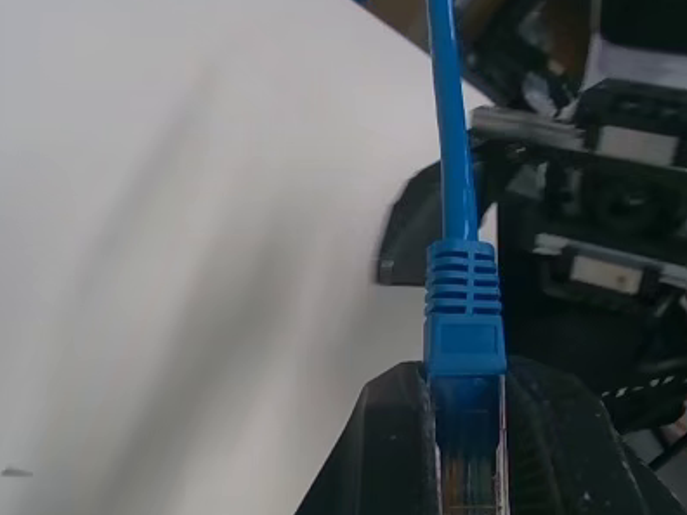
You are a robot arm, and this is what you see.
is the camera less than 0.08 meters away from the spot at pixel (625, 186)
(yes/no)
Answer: No
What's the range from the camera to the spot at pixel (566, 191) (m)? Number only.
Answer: 0.193
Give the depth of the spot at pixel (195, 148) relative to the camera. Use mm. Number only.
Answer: 338
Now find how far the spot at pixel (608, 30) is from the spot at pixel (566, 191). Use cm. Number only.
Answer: 4.4
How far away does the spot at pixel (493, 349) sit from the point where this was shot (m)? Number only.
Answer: 0.091
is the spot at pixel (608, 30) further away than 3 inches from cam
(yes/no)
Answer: Yes
